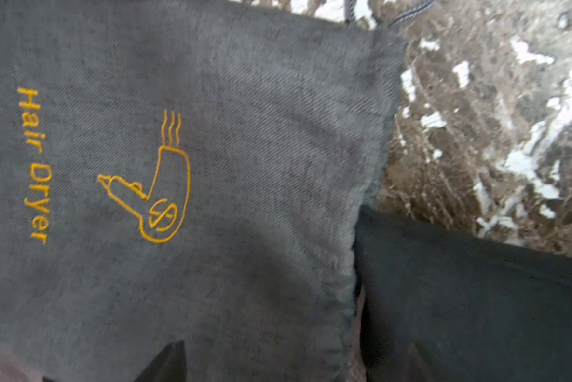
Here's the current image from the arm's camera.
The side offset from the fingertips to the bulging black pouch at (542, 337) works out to 9 cm to the right.
